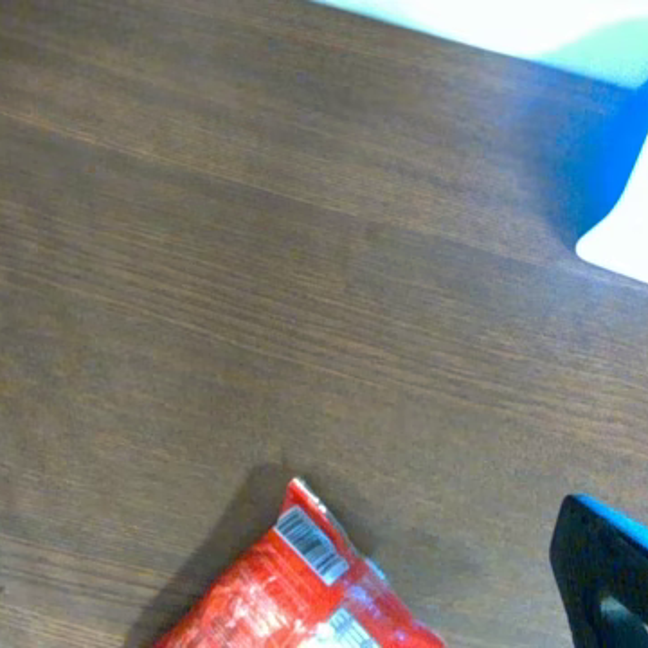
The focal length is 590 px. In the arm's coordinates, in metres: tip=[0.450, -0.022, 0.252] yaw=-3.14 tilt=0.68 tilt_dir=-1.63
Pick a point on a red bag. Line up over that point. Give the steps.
Red bag: at (301, 594)
Spot straight below the gripper: (246, 478)
Error right in the picture: about 0.028 m
Error up in the picture: about -0.056 m
Picture right, in the arm's axes = (cos(yaw), sin(yaw)) = (cos(-3.14), sin(-3.14)) = (-1.000, -0.002)
Picture up, in the arm's axes = (-sin(yaw), cos(yaw)) = (0.002, -1.000)
Move = error right * picture right + error up * picture up = 0.028 * (-1.000, -0.002) + (-0.056) * (0.002, -1.000) = (-0.028, 0.056) m
Target = tip + move = (0.450, -0.022) + (-0.028, 0.056) = (0.422, 0.034) m
Distance to move = sqrt((-0.028)^2 + 0.056^2) = 0.063 m
Lined up to begin with (within 0.02 m)? 0.063 >= 0.02, so no
